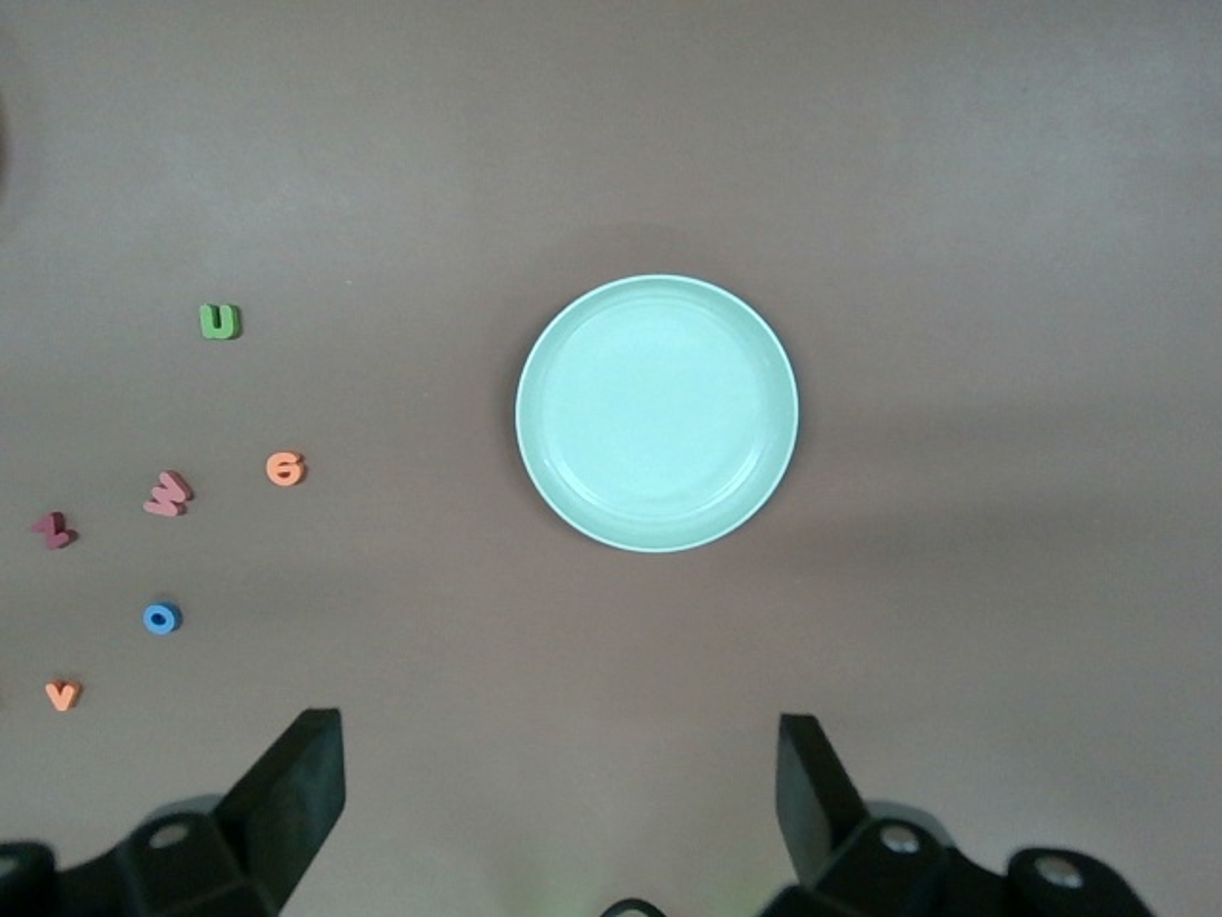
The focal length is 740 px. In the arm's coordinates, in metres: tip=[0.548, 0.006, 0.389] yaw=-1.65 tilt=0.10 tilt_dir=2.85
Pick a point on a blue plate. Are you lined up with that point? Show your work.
Blue plate: at (655, 390)
Spot straight below the gripper: (606, 430)
Offset right in the picture: about 0.036 m
Offset up in the picture: about 0.029 m
Picture right, in the arm's axes = (cos(yaw), sin(yaw)) = (cos(-1.65), sin(-1.65)) = (-0.079, -0.997)
Picture up, in the arm's axes = (-sin(yaw), cos(yaw)) = (0.997, -0.079)
Move = offset right * picture right + offset up * picture up = 0.036 * (-0.079, -0.997) + 0.029 * (0.997, -0.079) = (0.026, -0.038) m
Target = tip + move = (0.548, 0.006) + (0.026, -0.038) = (0.574, -0.032) m
Distance to move = sqrt(0.026^2 + (-0.038)^2) = 0.046 m
Lined up (within 0.02 m)? 0.046 >= 0.02, so no
